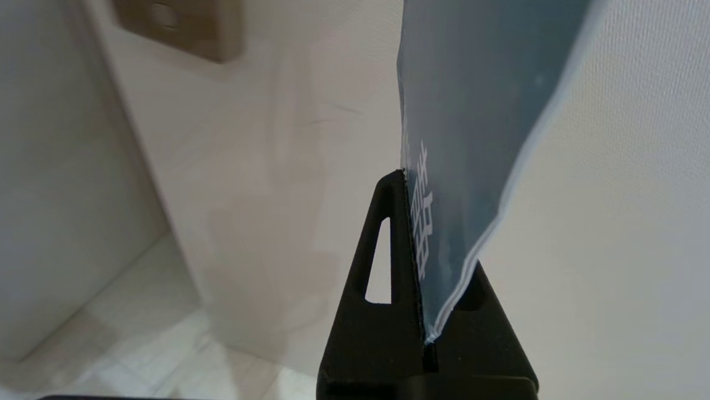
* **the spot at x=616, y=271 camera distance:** 274 mm
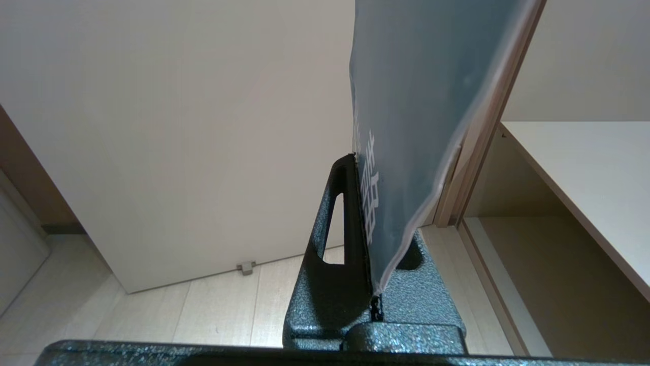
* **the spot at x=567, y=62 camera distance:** 667 mm
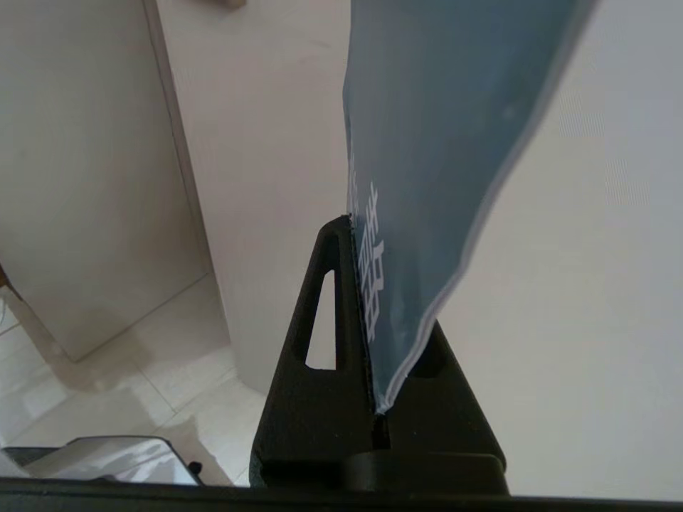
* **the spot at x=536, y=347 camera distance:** 448 mm
